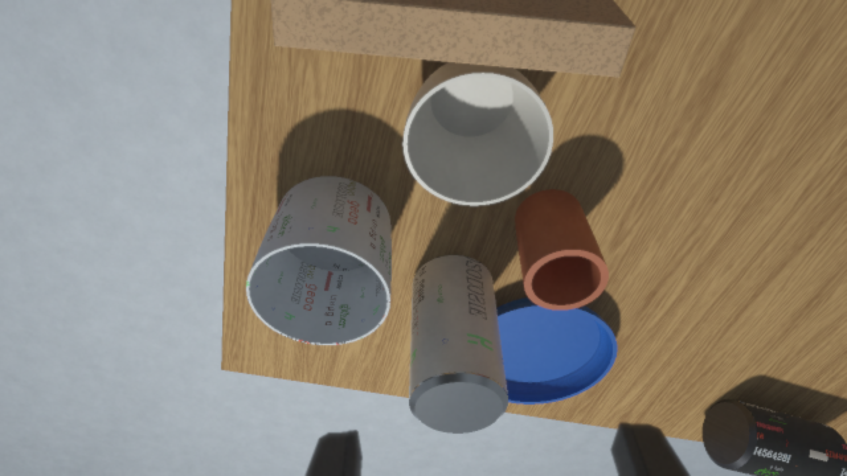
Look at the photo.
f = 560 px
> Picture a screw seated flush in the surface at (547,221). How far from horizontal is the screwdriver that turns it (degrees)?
2
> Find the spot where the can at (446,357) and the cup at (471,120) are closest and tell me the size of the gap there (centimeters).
9
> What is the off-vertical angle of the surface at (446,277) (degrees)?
0
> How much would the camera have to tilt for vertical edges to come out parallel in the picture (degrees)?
51
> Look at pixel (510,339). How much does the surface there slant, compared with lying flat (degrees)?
0
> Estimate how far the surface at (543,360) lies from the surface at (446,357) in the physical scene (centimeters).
19
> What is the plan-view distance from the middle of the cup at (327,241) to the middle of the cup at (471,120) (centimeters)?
14
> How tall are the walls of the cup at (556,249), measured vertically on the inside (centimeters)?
6
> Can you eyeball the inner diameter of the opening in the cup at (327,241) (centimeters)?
9
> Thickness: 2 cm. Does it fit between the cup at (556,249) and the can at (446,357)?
Yes
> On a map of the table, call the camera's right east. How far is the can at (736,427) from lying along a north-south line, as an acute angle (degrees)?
69
